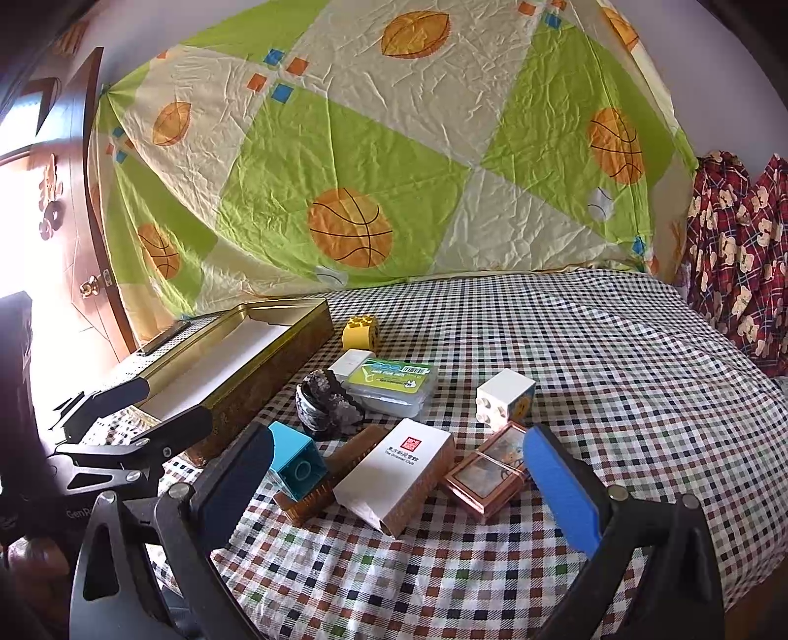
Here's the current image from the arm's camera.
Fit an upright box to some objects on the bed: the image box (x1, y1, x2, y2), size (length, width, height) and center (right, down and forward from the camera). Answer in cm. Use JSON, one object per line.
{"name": "white cardboard box", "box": [334, 418, 455, 538], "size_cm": [7.6, 4.2, 2.7], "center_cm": [0.4, 10.2, 17.4]}

